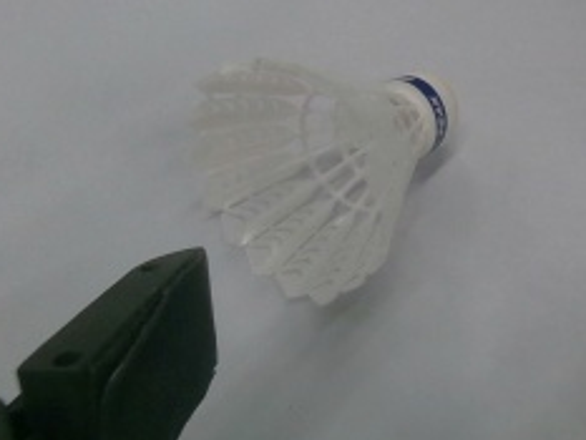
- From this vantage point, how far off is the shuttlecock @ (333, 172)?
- 6.9 in
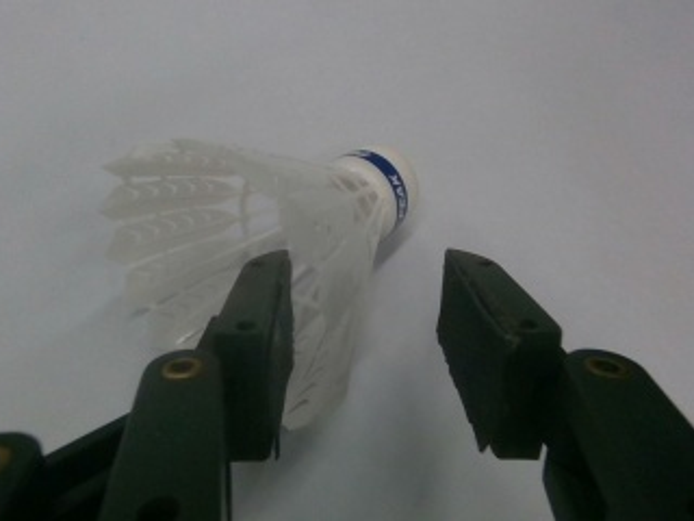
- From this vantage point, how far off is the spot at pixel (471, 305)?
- 3.3 in
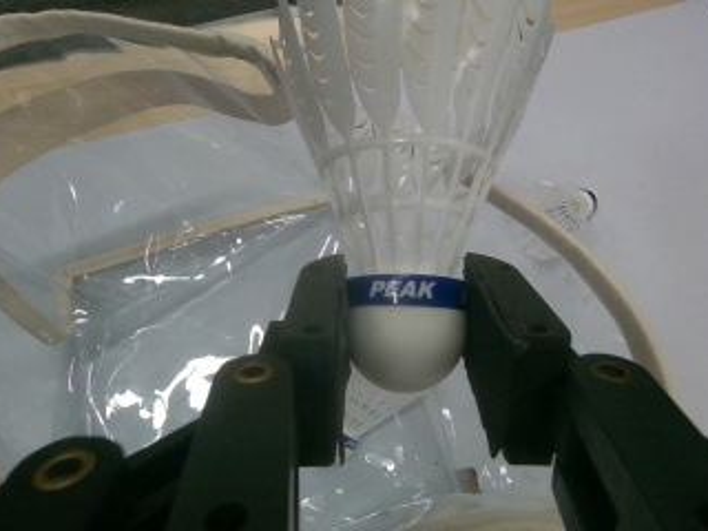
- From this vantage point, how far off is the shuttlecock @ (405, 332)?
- 3.4 in
